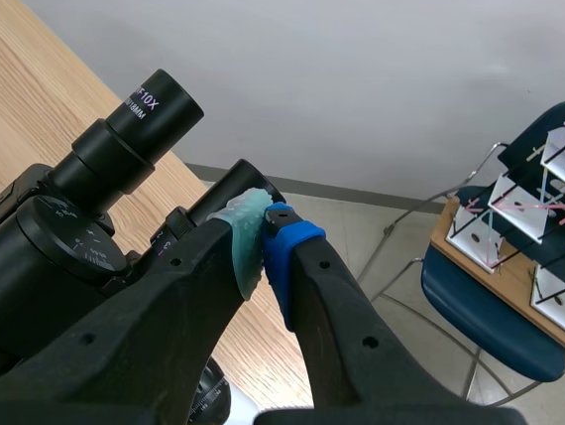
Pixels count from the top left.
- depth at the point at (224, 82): 3.8 feet
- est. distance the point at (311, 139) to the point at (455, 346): 3.2 feet
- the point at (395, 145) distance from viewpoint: 4.6 feet
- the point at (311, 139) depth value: 4.6 feet
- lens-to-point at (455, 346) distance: 4.8 feet
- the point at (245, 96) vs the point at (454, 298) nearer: The point at (454, 298)
